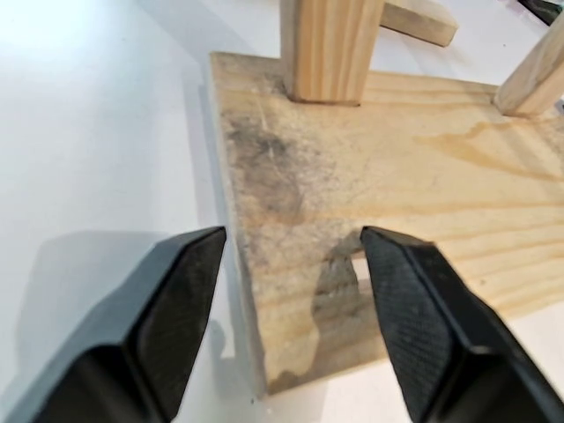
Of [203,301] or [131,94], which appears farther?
[131,94]

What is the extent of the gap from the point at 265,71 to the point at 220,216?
0.09 metres

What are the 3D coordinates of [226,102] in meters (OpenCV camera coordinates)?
(-0.029, -0.060, 0.130)

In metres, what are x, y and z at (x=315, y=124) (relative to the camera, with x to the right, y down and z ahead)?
(0.015, -0.052, 0.137)

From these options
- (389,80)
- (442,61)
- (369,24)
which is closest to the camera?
(369,24)

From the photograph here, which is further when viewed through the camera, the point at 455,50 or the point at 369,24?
the point at 455,50

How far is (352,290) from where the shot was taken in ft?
0.32

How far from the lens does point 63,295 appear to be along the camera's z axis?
98mm

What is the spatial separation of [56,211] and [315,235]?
0.11 m

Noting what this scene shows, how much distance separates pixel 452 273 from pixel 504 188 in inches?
4.71

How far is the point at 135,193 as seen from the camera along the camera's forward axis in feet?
0.40

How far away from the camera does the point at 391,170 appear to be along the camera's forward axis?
131 millimetres

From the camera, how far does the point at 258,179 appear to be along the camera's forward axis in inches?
4.41

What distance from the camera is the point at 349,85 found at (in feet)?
0.47

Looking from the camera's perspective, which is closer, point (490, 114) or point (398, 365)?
point (398, 365)

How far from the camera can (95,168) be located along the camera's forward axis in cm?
12.3

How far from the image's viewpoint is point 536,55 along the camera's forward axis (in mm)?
167

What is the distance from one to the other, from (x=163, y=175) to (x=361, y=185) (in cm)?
9.4

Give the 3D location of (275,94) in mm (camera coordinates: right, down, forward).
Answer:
(-5, -69, 141)

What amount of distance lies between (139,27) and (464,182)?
0.22m

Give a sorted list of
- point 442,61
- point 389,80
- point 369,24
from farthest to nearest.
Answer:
1. point 442,61
2. point 389,80
3. point 369,24

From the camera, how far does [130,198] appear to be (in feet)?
0.40
